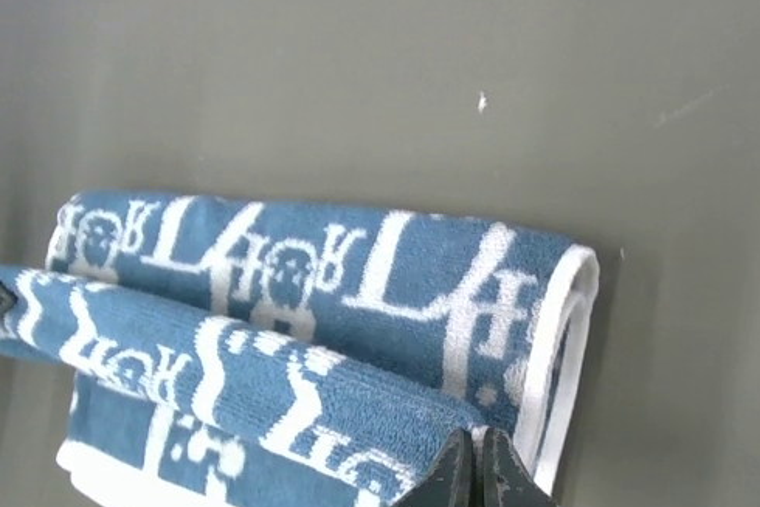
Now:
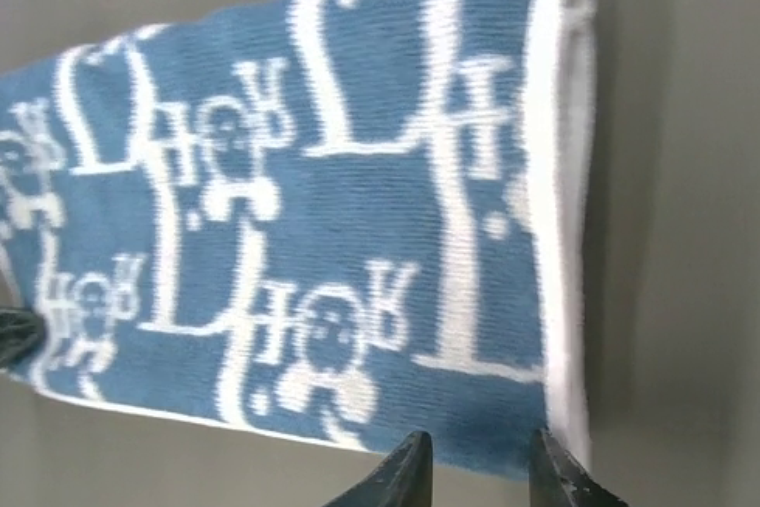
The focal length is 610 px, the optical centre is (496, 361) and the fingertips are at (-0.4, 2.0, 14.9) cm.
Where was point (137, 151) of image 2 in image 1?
[209, 260]
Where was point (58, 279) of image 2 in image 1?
[97, 341]
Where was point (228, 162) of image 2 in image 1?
[281, 290]
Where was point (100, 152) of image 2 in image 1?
[175, 252]
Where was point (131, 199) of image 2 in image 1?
[186, 294]
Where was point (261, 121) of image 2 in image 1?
[322, 267]
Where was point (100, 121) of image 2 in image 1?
[192, 231]
